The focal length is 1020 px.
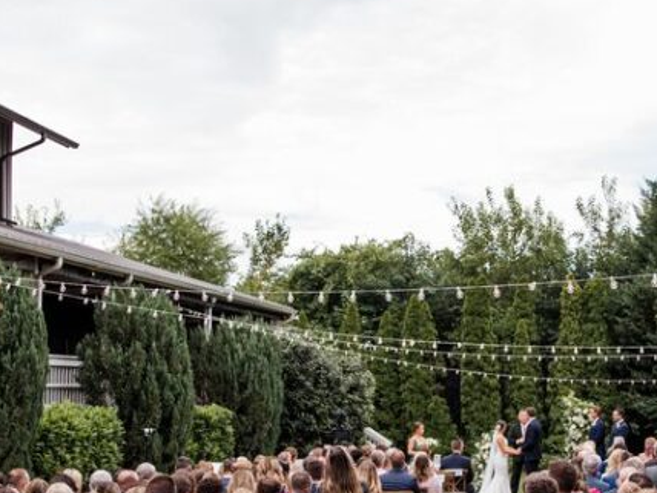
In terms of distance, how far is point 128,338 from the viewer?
52.4ft

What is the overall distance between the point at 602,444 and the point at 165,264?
27.9 metres

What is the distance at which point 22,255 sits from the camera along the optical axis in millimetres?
15343

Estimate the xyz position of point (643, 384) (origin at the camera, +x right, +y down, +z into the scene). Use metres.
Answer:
(9.22, 4.02, 28.66)

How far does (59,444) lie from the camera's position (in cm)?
1356

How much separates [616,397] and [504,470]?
1040cm

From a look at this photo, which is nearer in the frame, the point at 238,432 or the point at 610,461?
the point at 610,461

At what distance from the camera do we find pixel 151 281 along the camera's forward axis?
18.9 metres

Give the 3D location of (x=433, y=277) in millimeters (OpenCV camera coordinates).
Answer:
(3745, 1097, 35848)

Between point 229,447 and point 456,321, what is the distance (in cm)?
1619

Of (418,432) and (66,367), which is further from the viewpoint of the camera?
(418,432)

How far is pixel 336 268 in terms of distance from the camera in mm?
39316

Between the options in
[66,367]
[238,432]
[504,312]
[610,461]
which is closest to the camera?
[610,461]

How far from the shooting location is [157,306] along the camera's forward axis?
16220 mm

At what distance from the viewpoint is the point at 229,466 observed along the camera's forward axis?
1101 cm

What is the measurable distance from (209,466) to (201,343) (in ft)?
32.5

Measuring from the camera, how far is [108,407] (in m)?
15.1

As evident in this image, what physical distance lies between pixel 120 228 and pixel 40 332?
37030 mm

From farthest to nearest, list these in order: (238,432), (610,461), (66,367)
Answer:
(238,432) > (66,367) > (610,461)

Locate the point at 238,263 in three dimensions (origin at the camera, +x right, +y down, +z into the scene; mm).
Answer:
(-4159, 864, 49241)

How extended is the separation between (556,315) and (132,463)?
19.1 m

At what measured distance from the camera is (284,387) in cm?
2227
